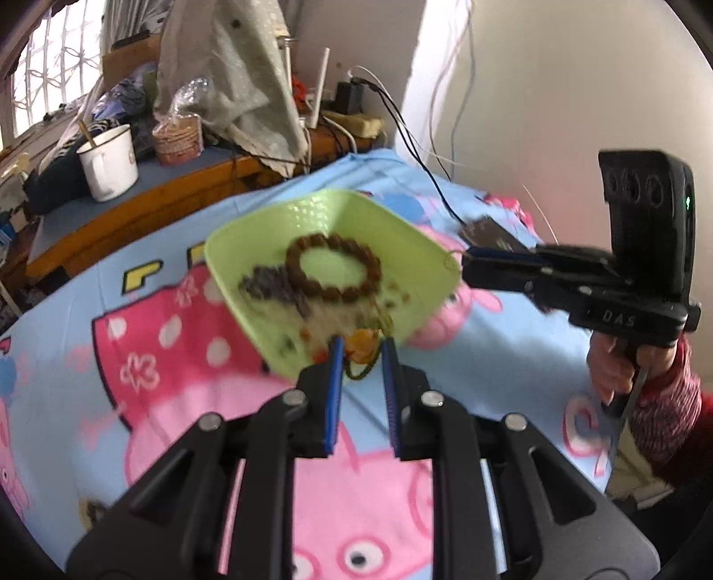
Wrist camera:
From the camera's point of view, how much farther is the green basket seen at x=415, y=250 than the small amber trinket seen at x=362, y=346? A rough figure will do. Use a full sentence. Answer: The depth of the green basket seen at x=415, y=250 minus the depth of the small amber trinket seen at x=362, y=346 comes out to 13 cm.
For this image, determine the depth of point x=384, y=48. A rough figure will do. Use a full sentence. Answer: In this image, the depth of point x=384, y=48 is roughly 39 cm.
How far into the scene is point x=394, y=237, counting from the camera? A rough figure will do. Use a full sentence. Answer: Looking through the camera, point x=394, y=237 is about 27 cm away.
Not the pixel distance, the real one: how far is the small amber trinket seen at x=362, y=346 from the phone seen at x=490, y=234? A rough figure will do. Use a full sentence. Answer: The straight-line distance between the small amber trinket seen at x=362, y=346 and the phone seen at x=490, y=234 is 30 cm.
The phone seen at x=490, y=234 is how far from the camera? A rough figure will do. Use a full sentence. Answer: The camera is separated from the phone seen at x=490, y=234 by 34 cm.
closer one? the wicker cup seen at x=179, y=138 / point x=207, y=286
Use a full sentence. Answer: Between the wicker cup seen at x=179, y=138 and point x=207, y=286, the one more in the foreground is point x=207, y=286.
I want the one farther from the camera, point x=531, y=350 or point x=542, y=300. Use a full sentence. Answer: Comparing how far point x=531, y=350 and point x=542, y=300 are from the camera, the farther is point x=531, y=350.
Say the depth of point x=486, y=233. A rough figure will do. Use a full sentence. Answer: Point x=486, y=233 sits 34 cm from the camera.
